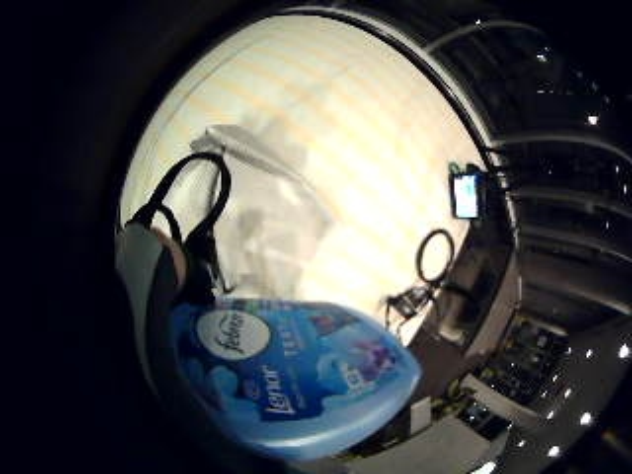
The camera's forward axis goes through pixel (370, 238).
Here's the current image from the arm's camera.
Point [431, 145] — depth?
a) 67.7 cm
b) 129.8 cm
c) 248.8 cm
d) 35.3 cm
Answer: d) 35.3 cm
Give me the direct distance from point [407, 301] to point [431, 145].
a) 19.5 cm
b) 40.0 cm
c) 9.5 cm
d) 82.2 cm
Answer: b) 40.0 cm
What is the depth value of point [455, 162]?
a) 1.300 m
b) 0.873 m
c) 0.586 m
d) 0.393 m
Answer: d) 0.393 m
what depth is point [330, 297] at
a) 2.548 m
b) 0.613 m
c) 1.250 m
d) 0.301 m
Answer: d) 0.301 m
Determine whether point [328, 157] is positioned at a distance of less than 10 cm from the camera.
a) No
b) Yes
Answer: a) No
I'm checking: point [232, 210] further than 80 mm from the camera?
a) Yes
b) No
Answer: a) Yes
